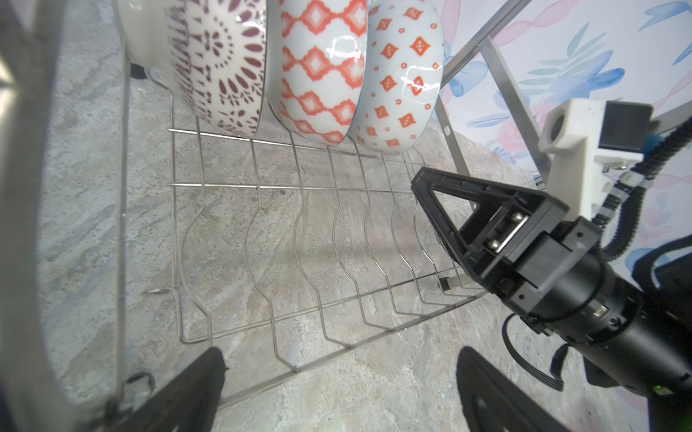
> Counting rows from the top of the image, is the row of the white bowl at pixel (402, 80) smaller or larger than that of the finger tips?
smaller
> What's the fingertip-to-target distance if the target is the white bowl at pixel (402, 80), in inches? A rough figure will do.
7
